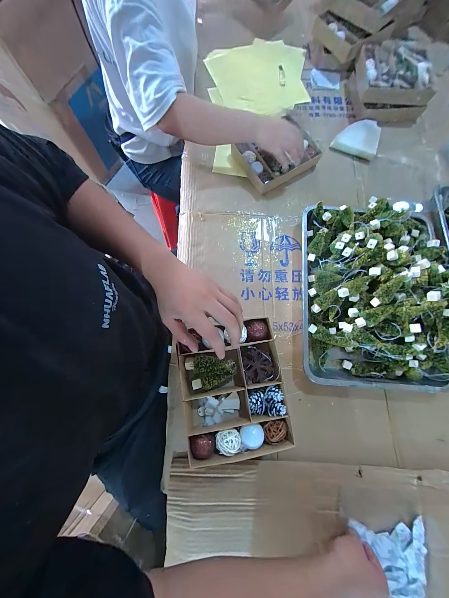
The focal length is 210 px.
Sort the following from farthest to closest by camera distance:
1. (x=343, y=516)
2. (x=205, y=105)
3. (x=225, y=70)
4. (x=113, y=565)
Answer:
(x=225, y=70) > (x=205, y=105) > (x=343, y=516) > (x=113, y=565)

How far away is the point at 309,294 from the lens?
518 millimetres

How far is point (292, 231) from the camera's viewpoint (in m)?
0.596

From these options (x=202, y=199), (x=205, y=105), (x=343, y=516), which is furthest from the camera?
(x=202, y=199)

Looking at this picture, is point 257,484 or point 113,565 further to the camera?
point 257,484

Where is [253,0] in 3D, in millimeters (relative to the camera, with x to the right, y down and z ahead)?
(98, -1013, 726)

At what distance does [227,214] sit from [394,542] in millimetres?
802

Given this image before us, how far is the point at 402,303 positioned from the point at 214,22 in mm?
1174

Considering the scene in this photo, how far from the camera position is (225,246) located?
0.571 meters

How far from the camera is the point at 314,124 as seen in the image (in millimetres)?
693

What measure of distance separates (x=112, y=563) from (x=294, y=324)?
482mm

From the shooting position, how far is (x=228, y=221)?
23.26 inches

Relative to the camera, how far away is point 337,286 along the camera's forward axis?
18.89 inches

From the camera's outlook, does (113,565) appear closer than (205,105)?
Yes

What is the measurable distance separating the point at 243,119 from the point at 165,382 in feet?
2.085

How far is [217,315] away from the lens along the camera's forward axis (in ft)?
0.940

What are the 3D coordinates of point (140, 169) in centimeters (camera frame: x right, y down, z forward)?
(-30.9, -47.7, 78.7)

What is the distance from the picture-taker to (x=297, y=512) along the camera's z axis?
16.61 inches

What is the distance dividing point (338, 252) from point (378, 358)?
262 mm

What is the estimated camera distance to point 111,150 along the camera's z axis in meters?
1.343

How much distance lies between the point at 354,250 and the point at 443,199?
37.1 cm

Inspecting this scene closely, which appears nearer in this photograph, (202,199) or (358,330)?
(358,330)

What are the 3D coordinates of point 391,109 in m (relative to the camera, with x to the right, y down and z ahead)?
(0.508, -0.578, 0.653)
